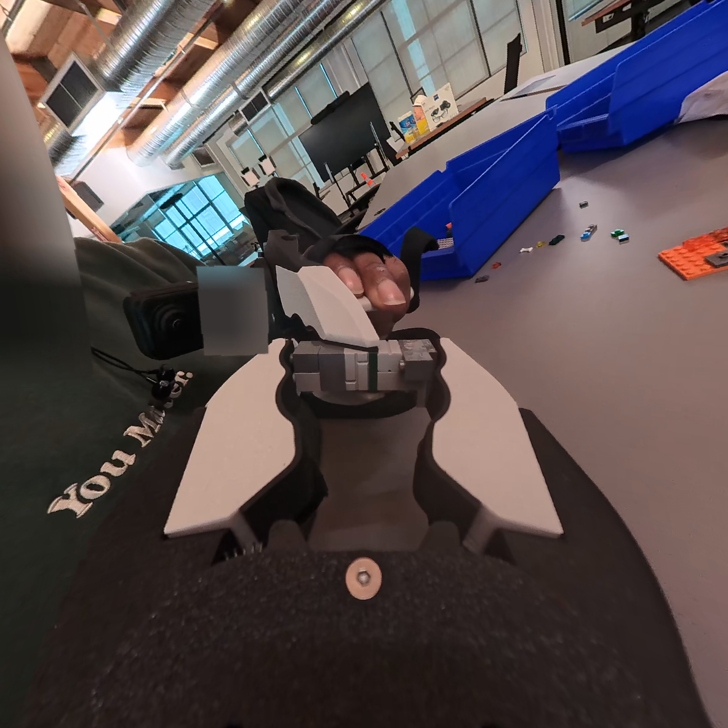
How far does the camera sit from the point at [60, 26]?
Options: 312.6 cm | 204.9 cm
-> 312.6 cm
Could you work out the distance between the point at [656, 457] and the point at [398, 188]?
Options: 225.2 cm | 448.8 cm | 113.1 cm
-> 113.1 cm
Depth to the point at [398, 188], please.
Options: 107.6 cm | 39.3 cm | 65.0 cm
-> 107.6 cm
Estimate the real-world distance between the point at [636, 314] and the point at [259, 19].
Options: 981.0 cm | 640.4 cm | 418.0 cm | 1502.9 cm
-> 640.4 cm
how far away is the point at [318, 637] from the camera in this shot
Options: 4.3 cm | 24.8 cm | 7.8 cm | 13.9 cm
-> 4.3 cm
camera to the point at [636, 314] distance pls
Options: 5.4 cm | 24.0 cm | 8.8 cm | 14.6 cm
-> 24.0 cm
From the camera, how far is the point at [656, 457]?
Options: 34.4 cm | 23.9 cm | 16.6 cm
-> 16.6 cm
For this image, determine the depth of the point at [259, 19].
Options: 838.6 cm | 423.0 cm
-> 423.0 cm
